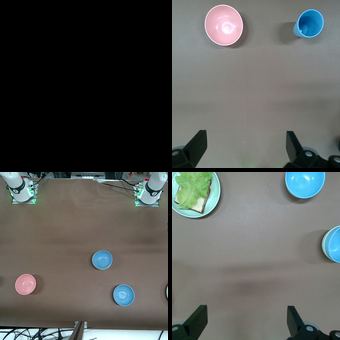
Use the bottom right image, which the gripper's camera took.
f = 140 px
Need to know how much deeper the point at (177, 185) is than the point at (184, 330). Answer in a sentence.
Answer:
Seen from the camera, the point at (177, 185) lies further off than the point at (184, 330) by about 37.7 cm.
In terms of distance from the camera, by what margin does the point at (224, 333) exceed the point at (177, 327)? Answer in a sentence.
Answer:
From the camera, the point at (224, 333) is more distant than the point at (177, 327) by 47.7 cm.
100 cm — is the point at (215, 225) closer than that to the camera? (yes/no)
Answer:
Yes
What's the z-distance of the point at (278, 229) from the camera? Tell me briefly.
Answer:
The point at (278, 229) sits 52.3 cm from the camera.
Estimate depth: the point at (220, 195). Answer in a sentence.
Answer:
Looking through the camera, the point at (220, 195) is about 50.2 cm away.
